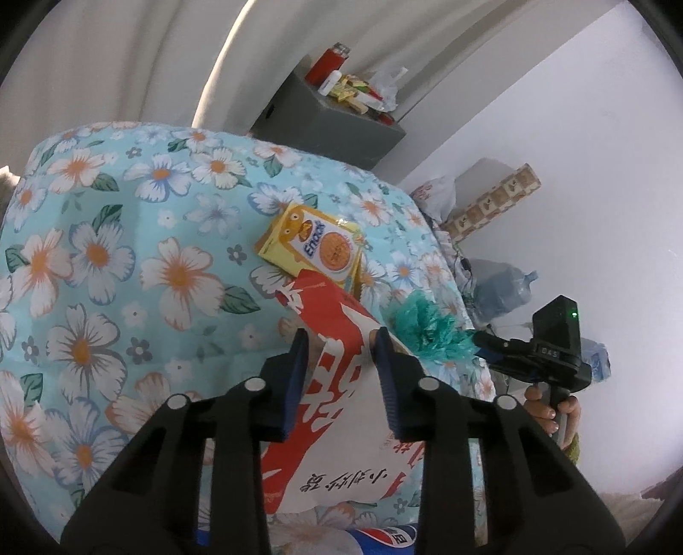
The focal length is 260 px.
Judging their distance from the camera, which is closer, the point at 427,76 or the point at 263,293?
the point at 263,293

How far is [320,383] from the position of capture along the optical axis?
0.112 metres

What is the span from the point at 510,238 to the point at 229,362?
177.8cm

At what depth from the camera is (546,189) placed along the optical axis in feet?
4.058

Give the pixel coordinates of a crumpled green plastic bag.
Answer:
[427,329]

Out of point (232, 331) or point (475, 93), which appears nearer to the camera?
point (232, 331)

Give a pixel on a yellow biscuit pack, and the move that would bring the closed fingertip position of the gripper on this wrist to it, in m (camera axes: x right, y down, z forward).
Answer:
(316, 248), offset (-0.027, -0.058, 0.123)

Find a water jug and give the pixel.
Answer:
(504,286)

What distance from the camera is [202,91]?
2.026 feet

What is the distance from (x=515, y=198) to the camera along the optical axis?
49.23 inches

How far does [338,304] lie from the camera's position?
0.135 m

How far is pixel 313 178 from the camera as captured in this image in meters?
0.328

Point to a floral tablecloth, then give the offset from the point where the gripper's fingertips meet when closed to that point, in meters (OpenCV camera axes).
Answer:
(128, 256), offset (-0.163, -0.046, 0.018)

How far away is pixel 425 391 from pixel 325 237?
210mm

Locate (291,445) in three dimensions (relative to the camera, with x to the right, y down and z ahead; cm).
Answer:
(-2.6, 8.5, 10.6)

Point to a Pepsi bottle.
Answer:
(384, 540)

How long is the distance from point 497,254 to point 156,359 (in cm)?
184.1

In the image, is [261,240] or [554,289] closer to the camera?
[261,240]

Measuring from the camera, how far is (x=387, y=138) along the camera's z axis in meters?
1.066

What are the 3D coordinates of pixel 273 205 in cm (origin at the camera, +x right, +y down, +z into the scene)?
(-7.5, -7.0, 26.5)

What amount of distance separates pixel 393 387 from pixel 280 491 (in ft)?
0.344

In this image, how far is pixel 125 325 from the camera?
129 millimetres

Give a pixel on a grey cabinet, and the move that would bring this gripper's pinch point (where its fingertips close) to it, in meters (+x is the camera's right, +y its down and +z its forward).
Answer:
(329,120), offset (-0.050, -0.547, 0.649)
